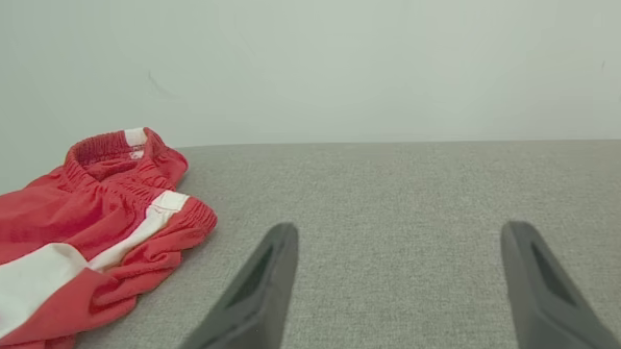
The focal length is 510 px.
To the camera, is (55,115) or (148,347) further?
(55,115)

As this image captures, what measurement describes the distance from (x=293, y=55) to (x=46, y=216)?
14.54 inches

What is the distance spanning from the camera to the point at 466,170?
0.395m

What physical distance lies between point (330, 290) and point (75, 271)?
134 millimetres

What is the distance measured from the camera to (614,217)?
306mm

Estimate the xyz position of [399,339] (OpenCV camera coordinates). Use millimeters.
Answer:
(44, 82, 240)

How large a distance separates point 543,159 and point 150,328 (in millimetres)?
322

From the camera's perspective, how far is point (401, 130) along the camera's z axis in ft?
2.134

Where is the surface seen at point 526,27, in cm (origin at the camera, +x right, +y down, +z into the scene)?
(25.4, -17.5, 57.6)

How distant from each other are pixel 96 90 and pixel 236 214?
412 mm

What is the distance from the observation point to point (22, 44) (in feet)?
2.265

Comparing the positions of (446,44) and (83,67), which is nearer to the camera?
(446,44)

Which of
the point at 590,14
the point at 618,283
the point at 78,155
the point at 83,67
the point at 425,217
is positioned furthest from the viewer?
the point at 83,67

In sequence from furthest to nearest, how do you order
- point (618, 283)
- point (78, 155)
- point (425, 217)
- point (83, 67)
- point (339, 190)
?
point (83, 67)
point (78, 155)
point (339, 190)
point (425, 217)
point (618, 283)

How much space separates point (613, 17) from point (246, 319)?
0.630 metres

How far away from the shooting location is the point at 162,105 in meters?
0.692

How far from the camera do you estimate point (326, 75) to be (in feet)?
2.101

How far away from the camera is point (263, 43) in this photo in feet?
2.095

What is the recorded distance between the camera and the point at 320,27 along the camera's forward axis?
62.0 cm

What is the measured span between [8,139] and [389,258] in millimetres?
642

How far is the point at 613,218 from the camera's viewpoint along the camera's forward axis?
304 millimetres

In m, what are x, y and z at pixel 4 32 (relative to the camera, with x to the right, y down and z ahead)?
(-0.371, -0.172, 0.688)

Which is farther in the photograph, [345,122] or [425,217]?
[345,122]
